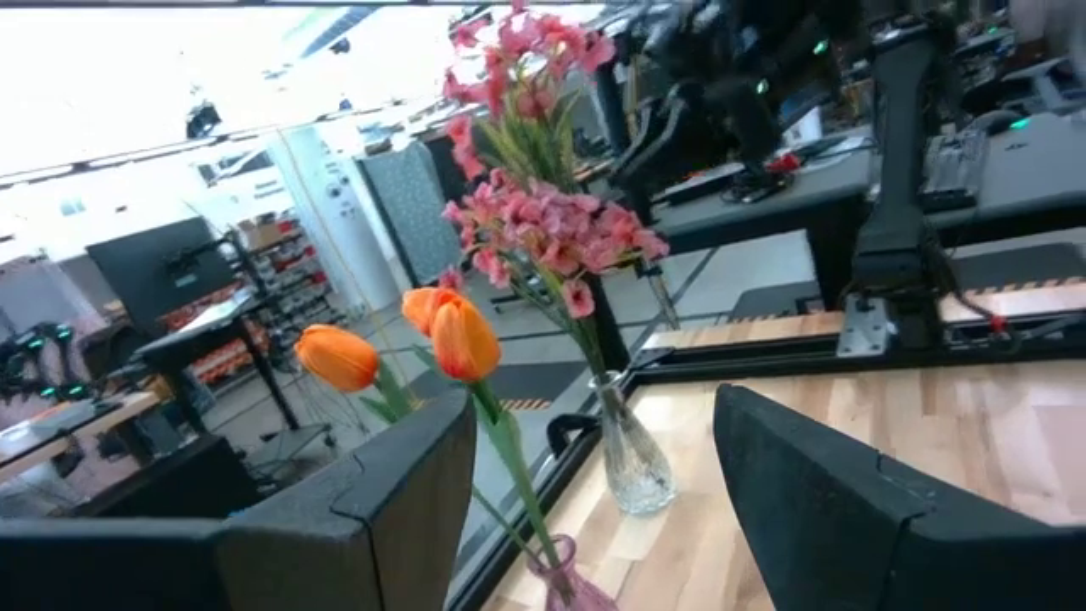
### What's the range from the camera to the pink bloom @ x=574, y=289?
Estimated at 433 millimeters.

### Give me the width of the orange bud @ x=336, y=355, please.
roughly 28 millimeters

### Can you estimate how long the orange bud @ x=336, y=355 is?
Estimated 46 millimeters.

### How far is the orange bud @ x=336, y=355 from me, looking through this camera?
It's 300 millimeters away.

